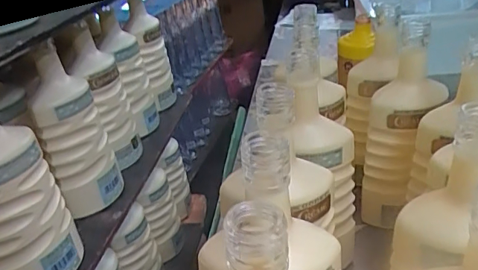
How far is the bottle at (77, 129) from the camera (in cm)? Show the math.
Opposite edges: (38, 45), (100, 210)
Actual size ≈ 22.5 cm
Apparent size = sqrt((100 - 38)^2 + (210 - 45)^2) = 176 px
Focal length ≈ 460 px
Depth = focal length * actual size / apparent size = 460 * 22.5 / 176 = 58.8 cm
